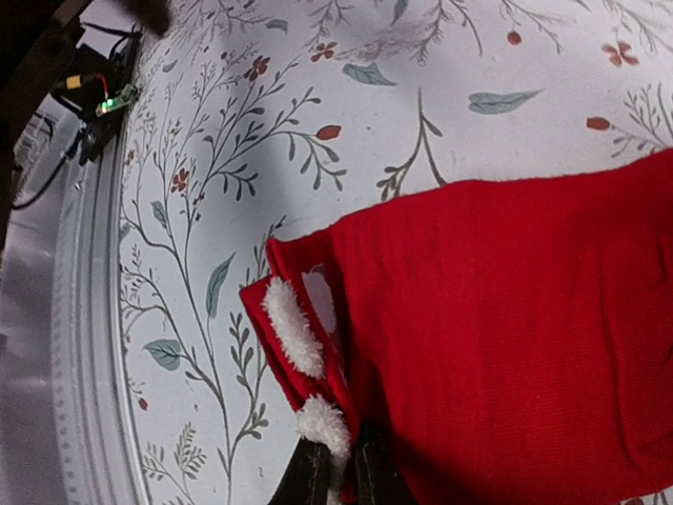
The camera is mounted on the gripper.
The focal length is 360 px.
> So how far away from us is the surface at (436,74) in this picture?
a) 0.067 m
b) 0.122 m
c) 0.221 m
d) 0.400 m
b)
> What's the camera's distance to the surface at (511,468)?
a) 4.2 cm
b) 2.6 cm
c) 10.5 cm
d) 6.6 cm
d)
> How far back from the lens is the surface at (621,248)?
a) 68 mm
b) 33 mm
a)
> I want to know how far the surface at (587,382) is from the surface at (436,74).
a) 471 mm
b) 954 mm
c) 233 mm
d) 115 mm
d)
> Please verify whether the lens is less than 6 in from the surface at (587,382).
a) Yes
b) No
a)
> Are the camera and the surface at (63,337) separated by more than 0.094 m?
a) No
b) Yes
b)
